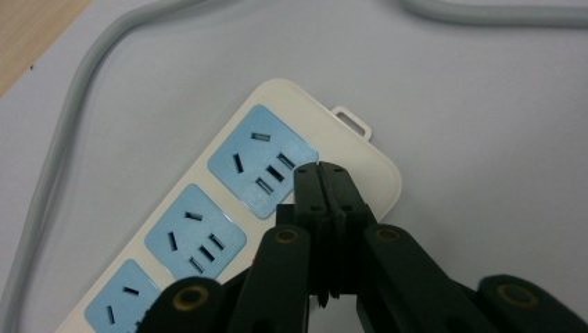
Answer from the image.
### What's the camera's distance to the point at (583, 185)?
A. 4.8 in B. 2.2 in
A. 4.8 in

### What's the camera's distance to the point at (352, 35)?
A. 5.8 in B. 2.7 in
A. 5.8 in

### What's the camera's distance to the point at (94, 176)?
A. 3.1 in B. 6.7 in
B. 6.7 in

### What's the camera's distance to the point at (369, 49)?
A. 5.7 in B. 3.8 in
A. 5.7 in

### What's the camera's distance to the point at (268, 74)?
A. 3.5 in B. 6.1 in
B. 6.1 in

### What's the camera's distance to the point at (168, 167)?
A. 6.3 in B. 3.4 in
A. 6.3 in

